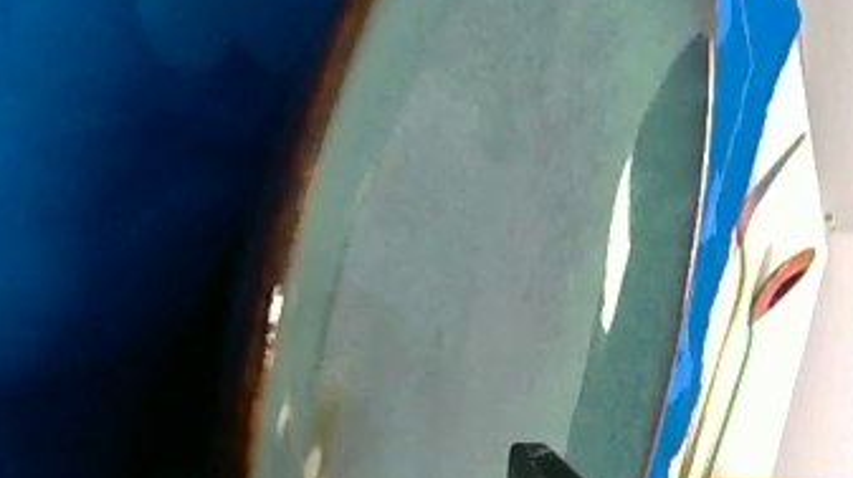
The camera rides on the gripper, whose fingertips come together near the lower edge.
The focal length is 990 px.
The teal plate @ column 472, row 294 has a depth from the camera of 18 centimetres.
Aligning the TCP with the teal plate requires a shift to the right.
